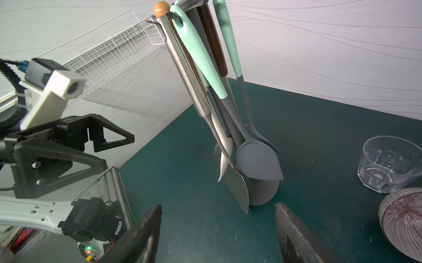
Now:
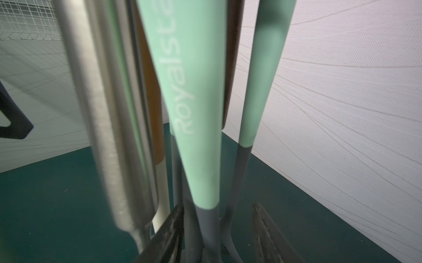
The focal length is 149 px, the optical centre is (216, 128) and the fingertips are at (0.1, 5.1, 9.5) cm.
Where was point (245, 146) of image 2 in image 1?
[237, 77]
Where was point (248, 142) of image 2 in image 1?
[237, 75]
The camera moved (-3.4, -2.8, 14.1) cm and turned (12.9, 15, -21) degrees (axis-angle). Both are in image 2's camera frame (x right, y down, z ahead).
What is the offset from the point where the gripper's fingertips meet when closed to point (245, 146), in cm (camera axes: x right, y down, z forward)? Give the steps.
Same point in image 1: (237, 77)
Lens distortion: small
Without the rotation = (237, 77) rotated by (-12.9, -15, 21) degrees = (208, 116)
Disparity in x = 208 - 245 = -37 px
Pixels from centre = 208 - 216 = -8 px
Depth = (focal length × move right - pixels from centre × move ahead) / disparity = (149 × (-3.4) - (-8) × 14.1) / (-37) = (-506.6 - (-112.8)) / (-37) = -393.8 / (-37) = 10.6 cm
Right of the camera = (x - centre x) × depth / focal length = (245 - 216) × 10.6 / 149 = 2.1 cm
Down from the camera = (y - centre y) × depth / focal length = (146 - 128) × 10.6 / 149 = 1.3 cm
Offset = (right, down, depth) - fingertips = (2.1, 1.3, 10.6) - (0.1, 5.1, 9.5) = (2.0, -3.8, 1.1) cm
Between the fingers? no
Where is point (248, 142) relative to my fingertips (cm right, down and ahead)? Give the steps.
Same point in image 1: (237, 75)
Lens distortion: small
Without the rotation = (237, 75) rotated by (-12.9, -15, 21) degrees = (209, 114)
Disparity in x = 209 - 248 = -39 px
Pixels from centre = 209 - 216 = -7 px
Depth = (focal length × move right - pixels from centre × move ahead) / disparity = (149 × (-3.4) - (-7) × 14.1) / (-39) = (-506.6 - (-98.7)) / (-39) = -407.9 / (-39) = 10.5 cm
Right of the camera = (x - centre x) × depth / focal length = (248 - 216) × 10.5 / 149 = 2.3 cm
Down from the camera = (y - centre y) × depth / focal length = (142 - 128) × 10.5 / 149 = 1.0 cm
Offset = (right, down, depth) - fingertips = (2.3, 1.0, 10.5) - (0.1, 5.1, 9.5) = (2.2, -4.1, 1.0) cm
Between the fingers? no
